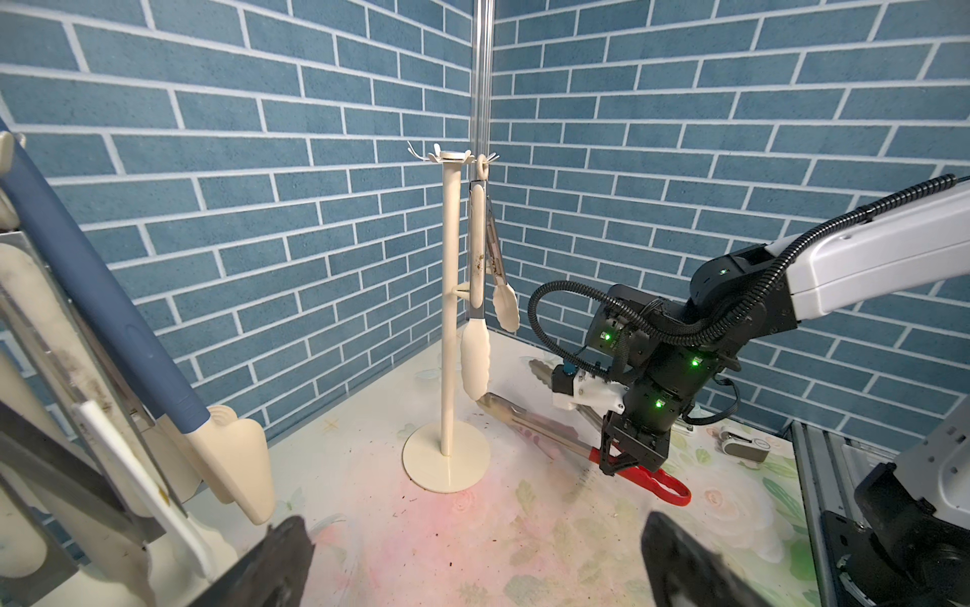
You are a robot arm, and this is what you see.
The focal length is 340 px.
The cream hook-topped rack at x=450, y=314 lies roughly 32.0 cm from the fingertips.
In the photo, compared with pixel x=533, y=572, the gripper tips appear higher.
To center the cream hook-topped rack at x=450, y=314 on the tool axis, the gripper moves 2.8 cm to the left and 8.7 cm down.
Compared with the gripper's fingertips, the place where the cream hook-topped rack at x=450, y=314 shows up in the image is higher.
